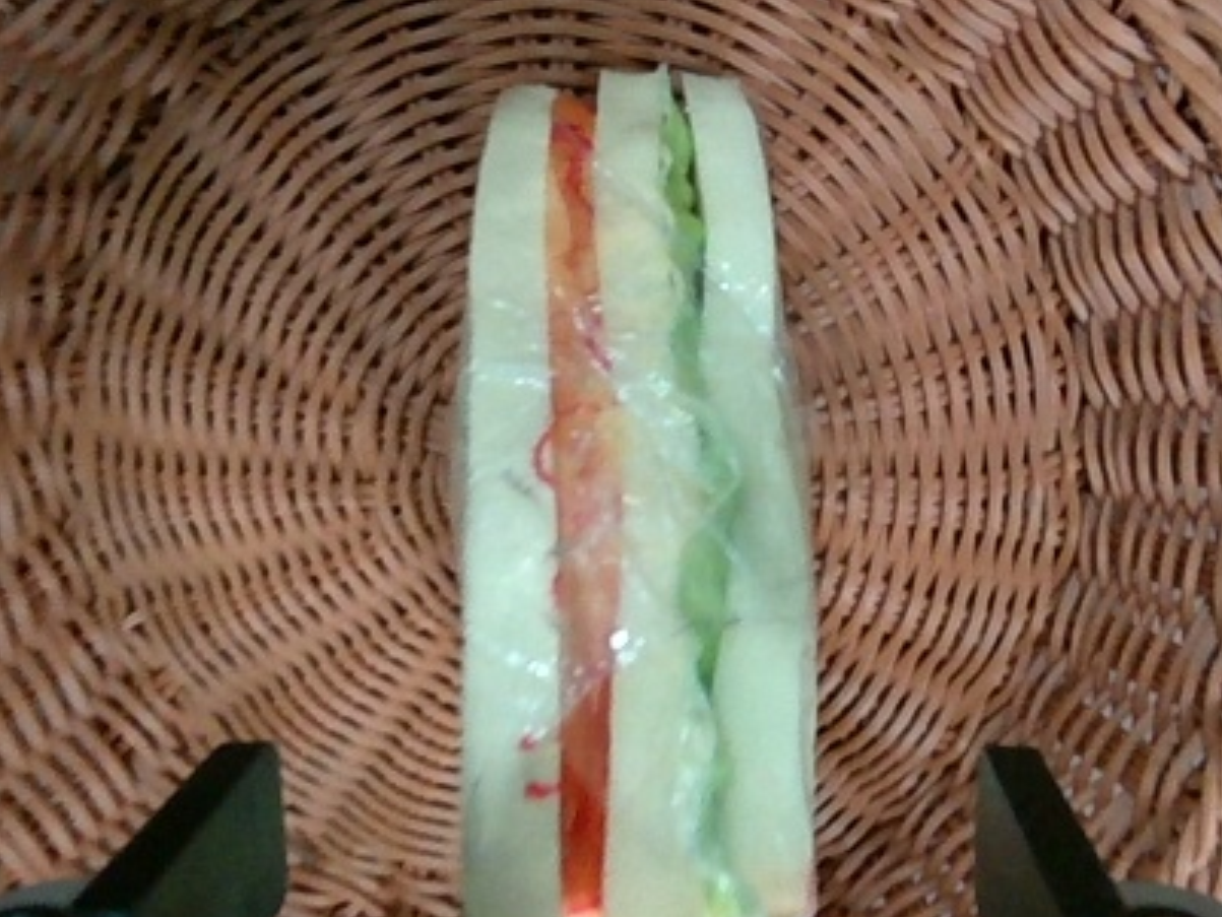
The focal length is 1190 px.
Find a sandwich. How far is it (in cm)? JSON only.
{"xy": [635, 686], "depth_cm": 15.4}
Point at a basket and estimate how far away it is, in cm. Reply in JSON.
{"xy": [111, 400], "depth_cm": 24.8}
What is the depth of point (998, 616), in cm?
25.2
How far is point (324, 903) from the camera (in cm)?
26.2
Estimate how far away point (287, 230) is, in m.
0.241
